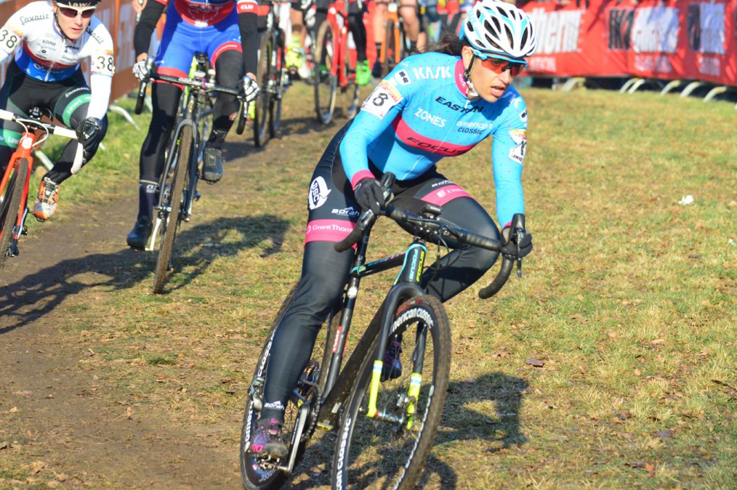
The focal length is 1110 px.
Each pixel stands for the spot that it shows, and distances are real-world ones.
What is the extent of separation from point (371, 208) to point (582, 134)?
13286mm

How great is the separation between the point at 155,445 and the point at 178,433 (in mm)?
233

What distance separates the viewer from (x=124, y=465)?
5.88 m

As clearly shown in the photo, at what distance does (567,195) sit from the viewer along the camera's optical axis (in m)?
13.4

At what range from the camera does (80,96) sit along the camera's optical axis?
8656 millimetres

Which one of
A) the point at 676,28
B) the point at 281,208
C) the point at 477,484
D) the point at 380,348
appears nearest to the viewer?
the point at 380,348

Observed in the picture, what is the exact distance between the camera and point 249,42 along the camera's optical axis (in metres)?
9.58

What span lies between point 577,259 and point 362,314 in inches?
107

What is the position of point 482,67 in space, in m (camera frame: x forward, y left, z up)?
(5.45, -0.56, 0.87)

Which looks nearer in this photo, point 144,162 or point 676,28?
point 144,162

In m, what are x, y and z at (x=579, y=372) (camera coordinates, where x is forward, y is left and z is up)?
(7.71, -1.47, -0.89)

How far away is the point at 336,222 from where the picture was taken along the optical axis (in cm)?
551

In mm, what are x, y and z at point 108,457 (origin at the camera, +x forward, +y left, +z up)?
(5972, 1402, -1144)

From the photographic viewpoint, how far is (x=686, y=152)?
1577 cm

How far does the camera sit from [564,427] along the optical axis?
22.0 ft

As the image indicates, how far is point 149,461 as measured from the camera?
5.96 meters

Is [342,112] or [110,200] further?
[342,112]

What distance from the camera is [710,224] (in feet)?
38.6

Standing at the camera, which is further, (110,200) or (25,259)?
(110,200)

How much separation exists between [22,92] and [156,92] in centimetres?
135

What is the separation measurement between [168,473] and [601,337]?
12.8 feet

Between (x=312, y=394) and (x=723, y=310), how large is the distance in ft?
15.9

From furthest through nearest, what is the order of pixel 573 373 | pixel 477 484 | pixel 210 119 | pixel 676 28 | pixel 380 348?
1. pixel 676 28
2. pixel 210 119
3. pixel 573 373
4. pixel 477 484
5. pixel 380 348
